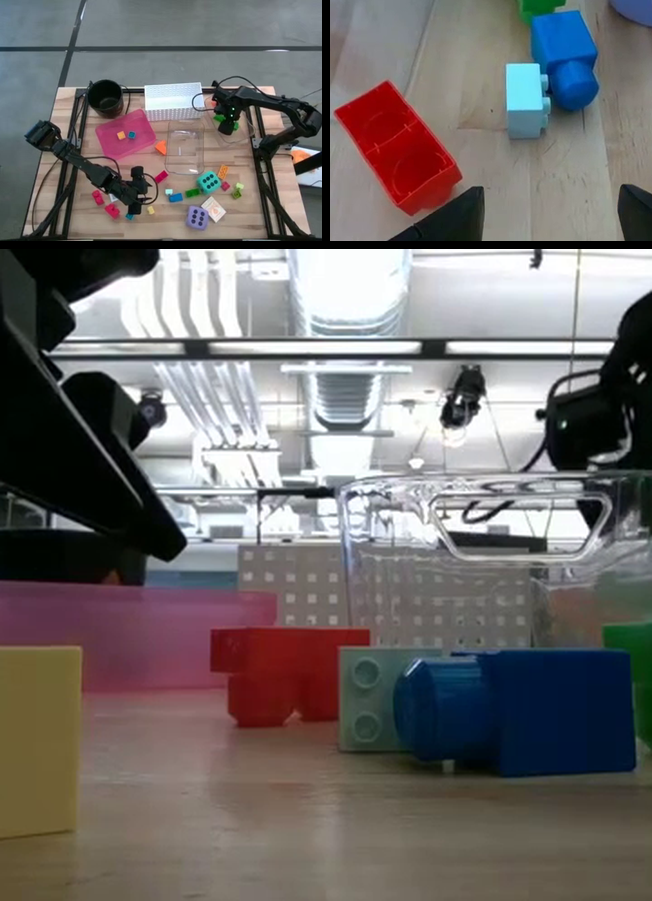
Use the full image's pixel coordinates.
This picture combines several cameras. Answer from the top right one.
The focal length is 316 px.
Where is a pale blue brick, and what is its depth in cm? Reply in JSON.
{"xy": [525, 100], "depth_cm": 16.7}
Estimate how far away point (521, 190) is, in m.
0.176
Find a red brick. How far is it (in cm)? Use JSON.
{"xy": [398, 147], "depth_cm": 15.2}
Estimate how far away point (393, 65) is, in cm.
21.5
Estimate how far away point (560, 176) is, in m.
0.181
